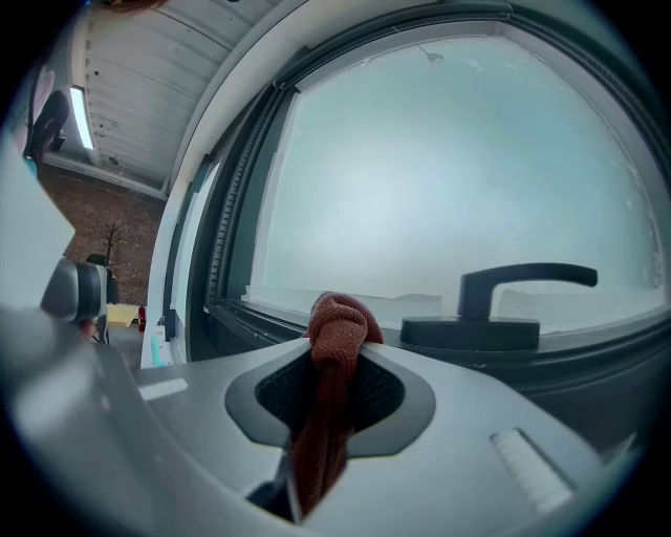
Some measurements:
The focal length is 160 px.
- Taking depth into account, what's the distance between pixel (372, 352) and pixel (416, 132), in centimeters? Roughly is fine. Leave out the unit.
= 28
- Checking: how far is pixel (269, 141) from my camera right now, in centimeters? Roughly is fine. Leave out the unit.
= 36
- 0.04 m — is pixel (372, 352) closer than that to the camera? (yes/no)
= No
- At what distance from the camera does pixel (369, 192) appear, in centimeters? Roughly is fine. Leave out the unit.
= 21
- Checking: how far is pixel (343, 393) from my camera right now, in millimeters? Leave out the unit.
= 75
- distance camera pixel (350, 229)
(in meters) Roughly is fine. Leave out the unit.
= 0.21
